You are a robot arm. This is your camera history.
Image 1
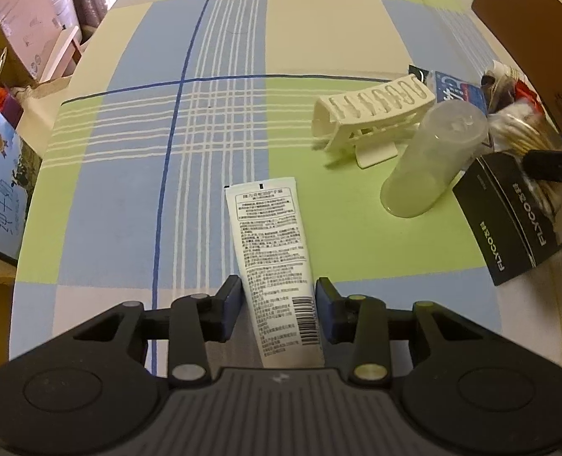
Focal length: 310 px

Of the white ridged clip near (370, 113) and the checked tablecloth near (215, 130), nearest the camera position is the white ridged clip.
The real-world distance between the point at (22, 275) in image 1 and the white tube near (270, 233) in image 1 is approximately 7.3 inches.
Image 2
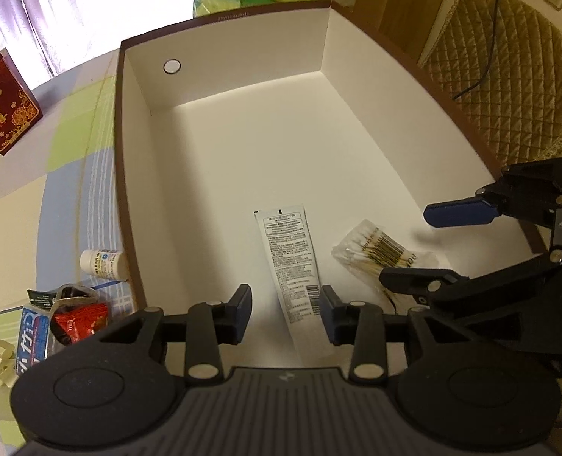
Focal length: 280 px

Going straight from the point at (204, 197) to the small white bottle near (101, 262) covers 4.6 inches.
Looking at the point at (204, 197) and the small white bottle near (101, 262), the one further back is the point at (204, 197).
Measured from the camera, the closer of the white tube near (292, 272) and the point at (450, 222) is the point at (450, 222).
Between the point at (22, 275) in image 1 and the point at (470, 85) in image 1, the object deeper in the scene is the point at (470, 85) in image 1.
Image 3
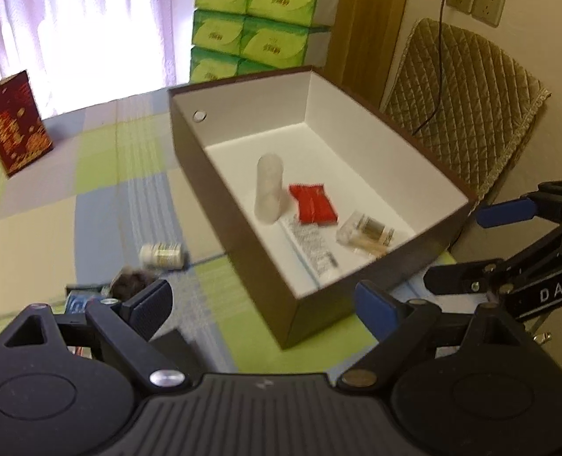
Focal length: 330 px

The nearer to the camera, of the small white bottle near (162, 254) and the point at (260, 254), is the point at (260, 254).
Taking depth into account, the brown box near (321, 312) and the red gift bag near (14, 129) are 20.4 inches apart.
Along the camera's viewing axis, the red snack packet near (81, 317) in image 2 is 7.0 inches out.
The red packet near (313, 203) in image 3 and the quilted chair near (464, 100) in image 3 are 22.5 inches apart.
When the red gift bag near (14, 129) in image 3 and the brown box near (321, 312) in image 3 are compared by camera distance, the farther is the red gift bag.
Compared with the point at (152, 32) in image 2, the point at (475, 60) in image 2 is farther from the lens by 9.3 inches.
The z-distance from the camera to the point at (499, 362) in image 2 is 2.0 inches.
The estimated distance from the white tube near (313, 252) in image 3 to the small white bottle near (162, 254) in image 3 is 6.7 inches.
